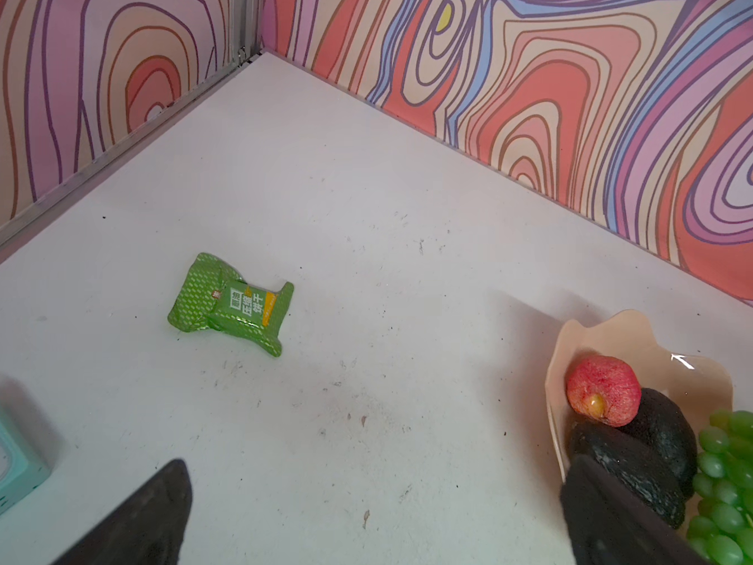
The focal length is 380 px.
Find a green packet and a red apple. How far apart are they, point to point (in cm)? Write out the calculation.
Green packet: pixel (230, 307), depth ≈ 30.6 cm
Red apple: pixel (603, 383), depth ≈ 33.7 cm
Offset in the image plane ≈ 32.9 cm
Depth offset = 33.7 - 30.6 = 3.1 cm
Straight-line distance = sqrt(offset in the image plane^2 + depth offset^2) = sqrt(32.9^2 + 3.1^2) = 33.0 cm
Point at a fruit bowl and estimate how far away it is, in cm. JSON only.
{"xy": [689, 379], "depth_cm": 38.6}
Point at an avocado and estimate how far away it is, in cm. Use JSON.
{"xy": [629, 460], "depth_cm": 30.1}
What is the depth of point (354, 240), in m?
0.414
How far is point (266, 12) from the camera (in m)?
0.564
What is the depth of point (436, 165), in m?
0.541
